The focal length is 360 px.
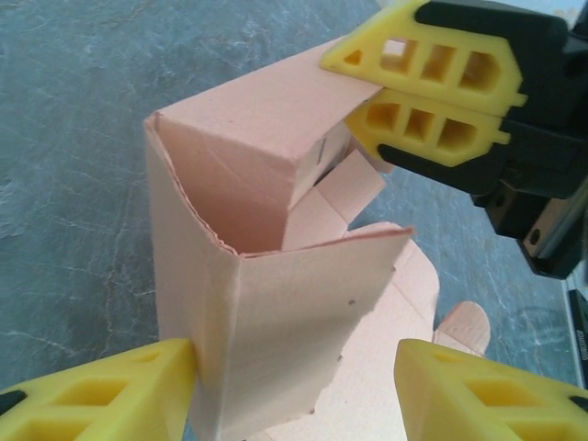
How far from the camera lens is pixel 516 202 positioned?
5.36 inches

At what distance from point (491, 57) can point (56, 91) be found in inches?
7.06

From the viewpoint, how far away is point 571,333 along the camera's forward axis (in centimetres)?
44.2

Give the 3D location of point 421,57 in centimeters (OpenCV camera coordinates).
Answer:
(3.9, -4.9, 10.7)

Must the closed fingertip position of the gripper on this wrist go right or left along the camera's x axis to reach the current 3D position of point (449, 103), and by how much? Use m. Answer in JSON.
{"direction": "right", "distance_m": 0.047}

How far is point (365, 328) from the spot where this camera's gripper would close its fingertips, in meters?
0.140

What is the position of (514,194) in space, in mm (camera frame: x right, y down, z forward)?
(86, -10, 137)

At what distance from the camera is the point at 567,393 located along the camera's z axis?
6.3cm

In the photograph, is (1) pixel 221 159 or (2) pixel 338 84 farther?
(2) pixel 338 84

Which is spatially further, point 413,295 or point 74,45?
point 413,295

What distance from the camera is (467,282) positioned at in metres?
0.333

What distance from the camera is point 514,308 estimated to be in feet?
1.223

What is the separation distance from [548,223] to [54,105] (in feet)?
0.683

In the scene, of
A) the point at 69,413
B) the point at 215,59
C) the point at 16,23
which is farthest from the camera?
the point at 215,59

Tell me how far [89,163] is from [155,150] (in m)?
0.105

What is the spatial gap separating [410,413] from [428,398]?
14mm

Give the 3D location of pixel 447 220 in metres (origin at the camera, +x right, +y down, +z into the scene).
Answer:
(0.160, 0.000, 0.364)

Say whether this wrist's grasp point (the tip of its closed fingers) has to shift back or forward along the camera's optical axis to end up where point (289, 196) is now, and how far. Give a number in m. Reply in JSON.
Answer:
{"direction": "back", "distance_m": 0.019}

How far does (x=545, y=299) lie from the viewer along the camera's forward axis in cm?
43.9

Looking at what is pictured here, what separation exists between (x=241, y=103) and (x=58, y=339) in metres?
0.107

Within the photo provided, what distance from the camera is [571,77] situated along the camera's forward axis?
95 mm

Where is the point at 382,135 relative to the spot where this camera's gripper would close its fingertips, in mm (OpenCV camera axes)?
(31, -64, 30)

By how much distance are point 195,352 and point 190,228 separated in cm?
3.8

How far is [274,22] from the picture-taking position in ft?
1.059

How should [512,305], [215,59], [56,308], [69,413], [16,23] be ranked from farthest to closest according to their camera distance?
[512,305] > [215,59] > [16,23] > [56,308] > [69,413]

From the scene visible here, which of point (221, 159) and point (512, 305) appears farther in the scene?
point (512, 305)

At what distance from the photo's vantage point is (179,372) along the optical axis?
83mm
